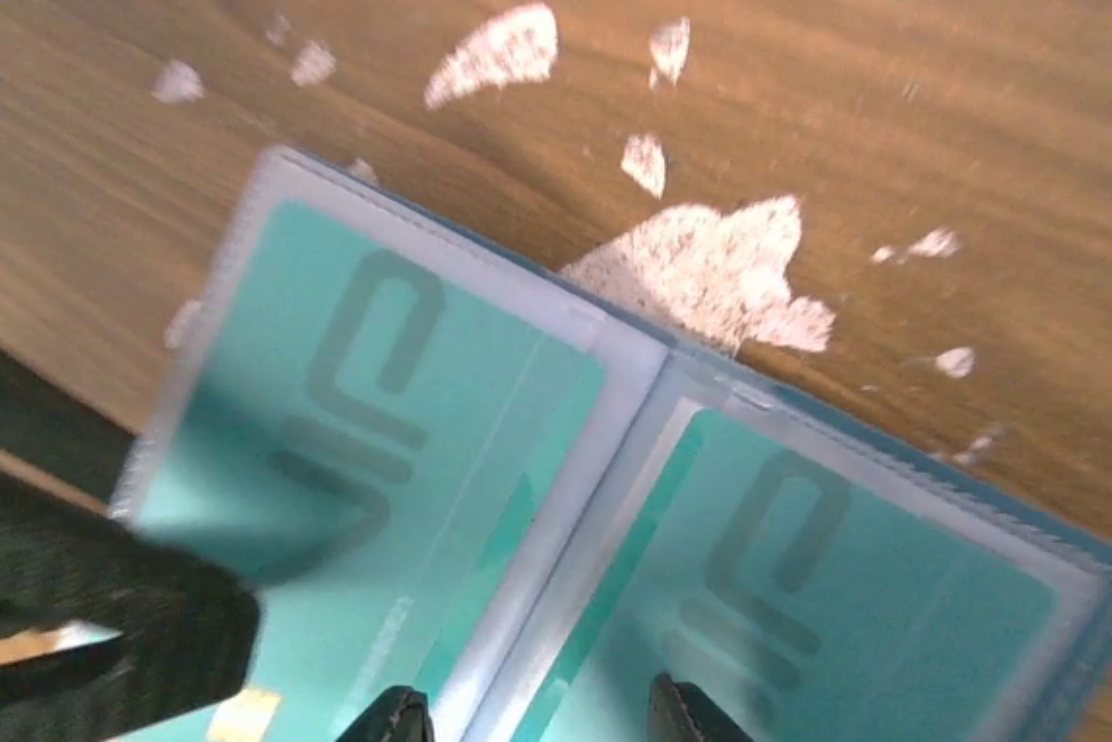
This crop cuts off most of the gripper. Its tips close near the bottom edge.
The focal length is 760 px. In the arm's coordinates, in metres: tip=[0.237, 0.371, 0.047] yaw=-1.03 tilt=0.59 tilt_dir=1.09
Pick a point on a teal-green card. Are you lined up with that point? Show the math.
Teal-green card: at (493, 494)
Going straight down, the gripper lands at: (586, 689)
Gap right in the image ≈ -0.016 m
Gap up in the image ≈ 0.030 m
Image right, in the arm's axes = (cos(yaw), sin(yaw)) = (cos(-1.03), sin(-1.03)) = (0.515, -0.857)
Image up, in the arm's axes = (-sin(yaw), cos(yaw)) = (0.857, 0.515)
Move = gap right * image right + gap up * image up = -0.016 * (0.515, -0.857) + 0.030 * (0.857, 0.515) = (0.017, 0.029) m
Target = tip + move = (0.237, 0.371) + (0.017, 0.029) = (0.254, 0.400) m
Length of the move = sqrt(0.017^2 + 0.029^2) = 0.034 m
Lined up (within 0.02 m)? 0.034 >= 0.02, so no
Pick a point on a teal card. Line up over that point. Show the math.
Teal card: at (376, 431)
Going straight down, the gripper lands at: (586, 689)
Gap right in the image ≈ -0.032 m
Gap up in the image ≈ 0.039 m
Image right, in the arm's axes = (cos(yaw), sin(yaw)) = (cos(-1.03), sin(-1.03)) = (0.515, -0.857)
Image up, in the arm's axes = (-sin(yaw), cos(yaw)) = (0.857, 0.515)
Move = gap right * image right + gap up * image up = -0.032 * (0.515, -0.857) + 0.039 * (0.857, 0.515) = (0.017, 0.048) m
Target = tip + move = (0.237, 0.371) + (0.017, 0.048) = (0.254, 0.419) m
Length of the move = sqrt(0.017^2 + 0.048^2) = 0.051 m
Already lined up (within 0.02 m)? 0.051 >= 0.02, so no
